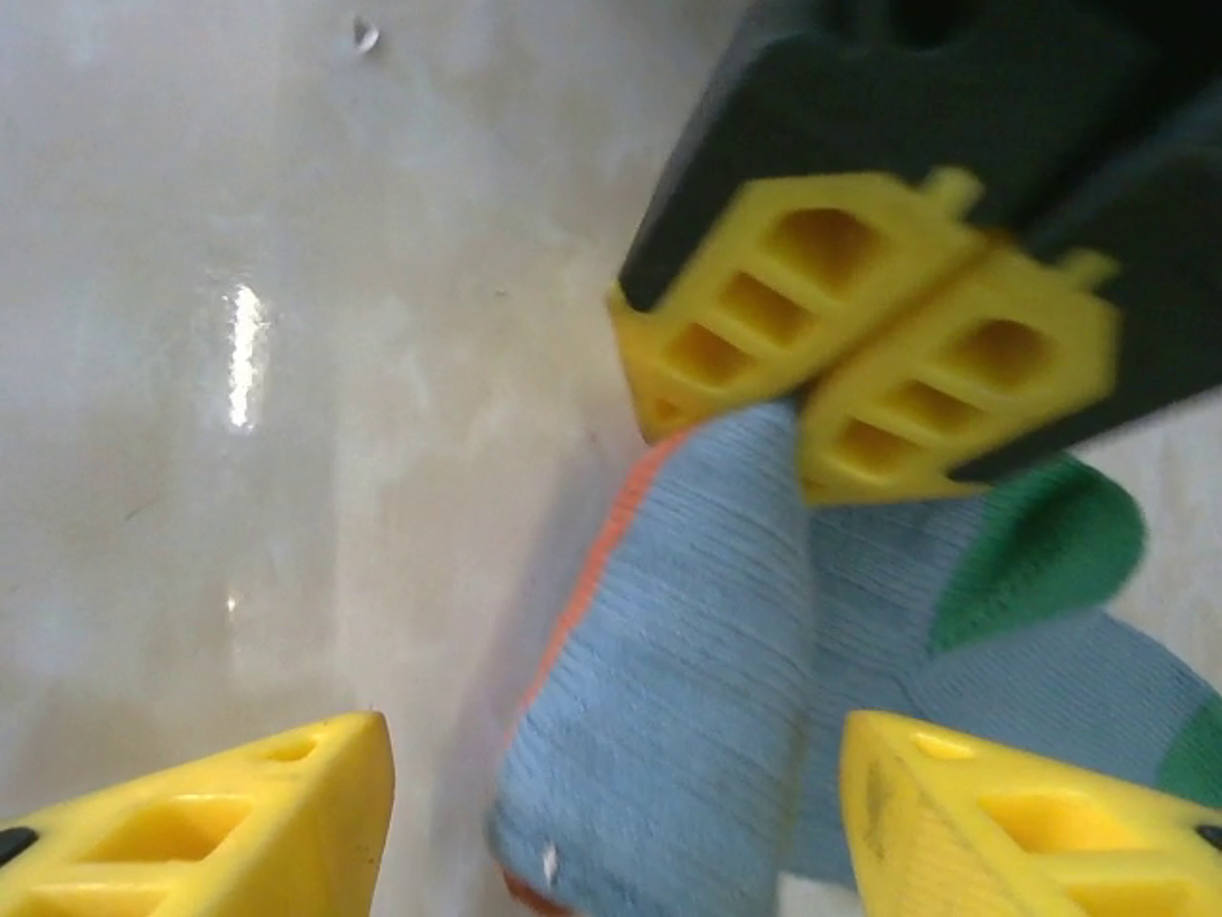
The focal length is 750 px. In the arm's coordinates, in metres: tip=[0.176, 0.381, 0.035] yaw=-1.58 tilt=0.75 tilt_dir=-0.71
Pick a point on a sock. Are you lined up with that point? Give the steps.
Sock: at (652, 772)
Going straight down, the gripper lands at: (616, 750)
Offset right in the image ≈ 0.000 m
Offset up in the image ≈ -0.001 m
Image right, in the arm's axes = (cos(yaw), sin(yaw)) = (cos(-1.58), sin(-1.58)) = (-0.009, -1.000)
Image up, in the arm's axes = (-sin(yaw), cos(yaw)) = (1.000, -0.009)
Move = offset right × image right + offset up × image up = 0.000 × (-0.009, -1.000) + (-0.001) × (1.000, -0.009) = (-0.001, 0.000) m
New position = tip + move = (0.176, 0.381) + (-0.001, 0.000) = (0.175, 0.381) m
Length of the move = √((-0.001)² + 0.000²) = 0.001 m
Lined up (within 0.02 m)? 0.001 < 0.02, so yes
